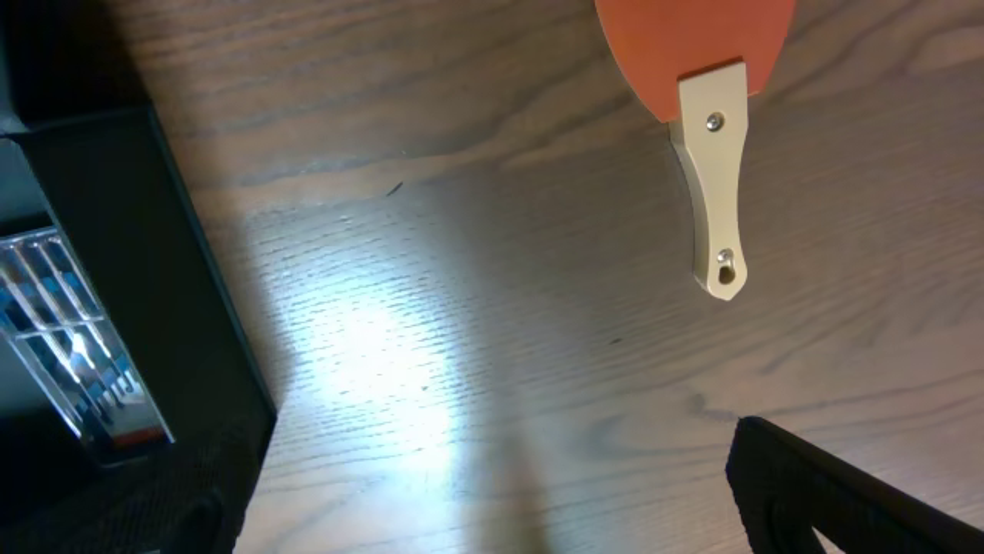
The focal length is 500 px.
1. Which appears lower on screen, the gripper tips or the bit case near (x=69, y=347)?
The gripper tips are lower in the picture.
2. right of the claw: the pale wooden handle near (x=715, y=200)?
Yes
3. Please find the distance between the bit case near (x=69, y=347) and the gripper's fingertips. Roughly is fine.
The gap from the gripper tips to the bit case near (x=69, y=347) is around 26 cm.
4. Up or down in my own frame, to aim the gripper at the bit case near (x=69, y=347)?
In the end effector's frame, the vertical direction toward the bit case near (x=69, y=347) is down.
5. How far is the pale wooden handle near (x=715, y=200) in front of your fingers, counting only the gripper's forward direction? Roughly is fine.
Only counting the approach direction, the pale wooden handle near (x=715, y=200) is forward of the fingertip plane by 18 cm.
